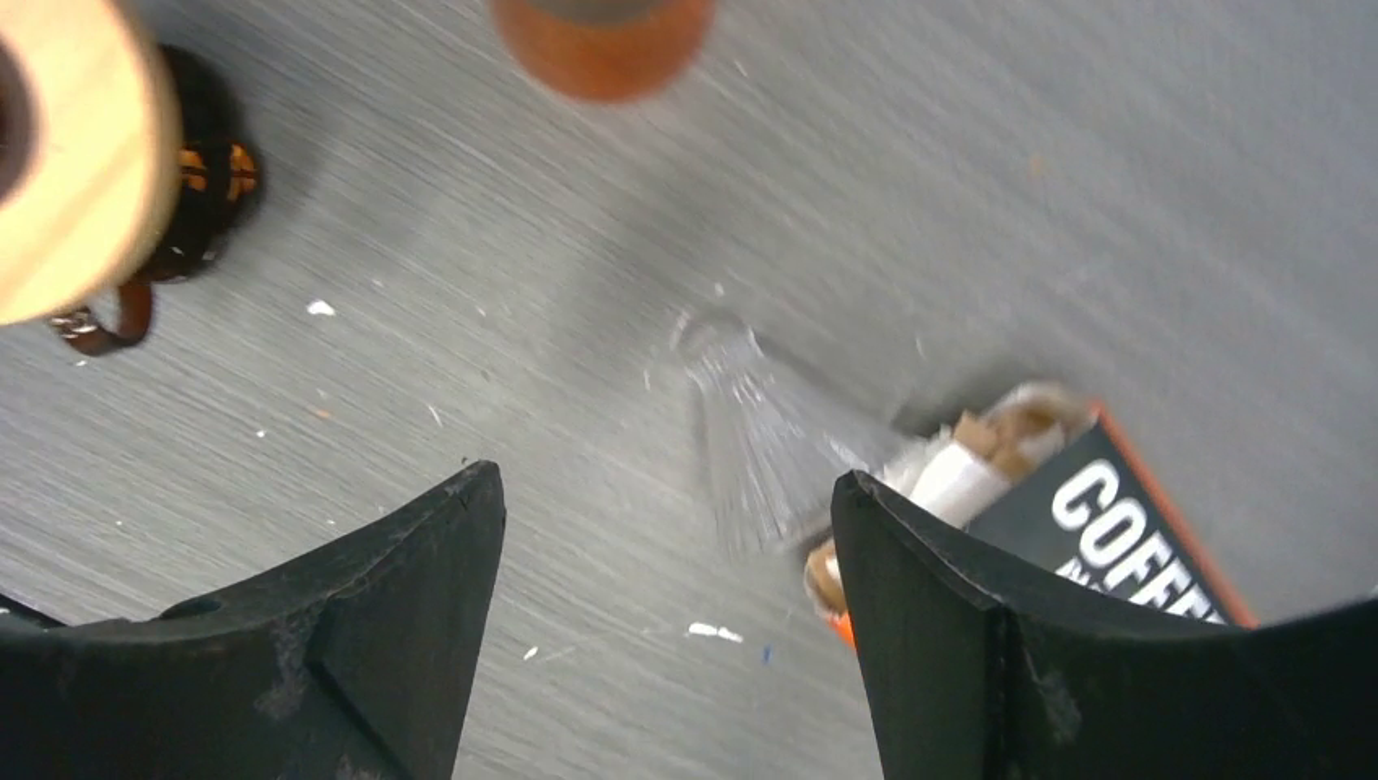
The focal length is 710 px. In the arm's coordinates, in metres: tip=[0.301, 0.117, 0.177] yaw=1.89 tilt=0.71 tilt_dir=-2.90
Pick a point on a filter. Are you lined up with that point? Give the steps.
Filter: pixel (787, 437)
Spot straight below the gripper: (648, 379)
Error right in the picture ≈ 0.063 m
Error up in the picture ≈ -0.028 m
Picture right, in the arm's axes = (cos(yaw), sin(yaw)) = (cos(1.89), sin(1.89)) = (-0.314, 0.949)
Picture up, in the arm's axes = (-sin(yaw), cos(yaw)) = (-0.949, -0.314)
Move = error right * picture right + error up * picture up = 0.063 * (-0.314, 0.949) + (-0.028) * (-0.949, -0.314) = (0.007, 0.069) m
Goal = tip + move = (0.301, 0.117) + (0.007, 0.069) = (0.308, 0.186) m
Distance to move = sqrt(0.007^2 + 0.069^2) = 0.069 m
Lined up (within 0.02 m)? 0.069 >= 0.02, so no
